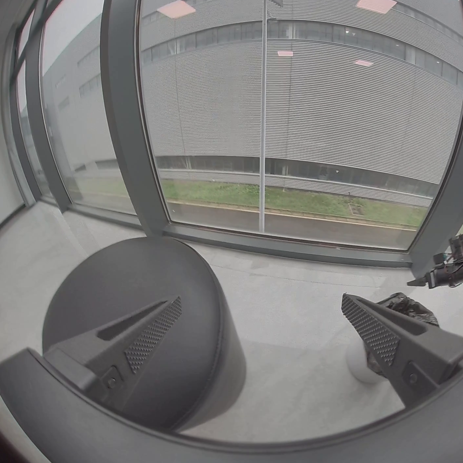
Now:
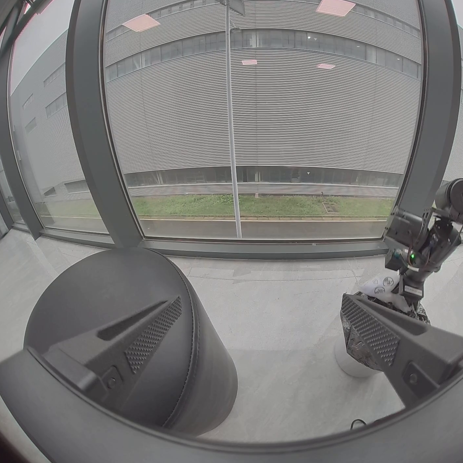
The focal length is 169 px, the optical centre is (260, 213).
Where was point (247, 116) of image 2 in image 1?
[280, 109]
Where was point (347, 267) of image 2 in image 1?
[366, 272]
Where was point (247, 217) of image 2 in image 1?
[271, 210]
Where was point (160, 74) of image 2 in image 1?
[194, 61]
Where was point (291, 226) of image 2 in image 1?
[315, 224]
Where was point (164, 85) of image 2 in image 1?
[197, 72]
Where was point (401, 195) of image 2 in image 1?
[434, 207]
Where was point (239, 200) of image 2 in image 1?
[265, 192]
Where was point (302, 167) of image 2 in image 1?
[333, 165]
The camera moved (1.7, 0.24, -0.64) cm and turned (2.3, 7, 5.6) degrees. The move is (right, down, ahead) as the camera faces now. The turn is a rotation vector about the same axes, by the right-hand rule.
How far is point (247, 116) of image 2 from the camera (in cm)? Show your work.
Match in image 1: (280, 109)
Lens distortion: too large to triangulate
Depth ≈ 57.7 cm
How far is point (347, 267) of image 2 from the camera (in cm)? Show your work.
Match in image 1: (366, 272)
Lens distortion: too large to triangulate
Depth ≈ 75.6 cm
